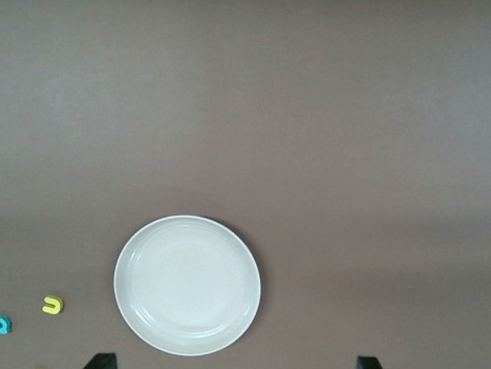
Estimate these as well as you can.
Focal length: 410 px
Prompt: Any idea how wide the beige plate is?
Response: 20.0 cm

Prompt: depth of the beige plate
Response: 56.7 cm

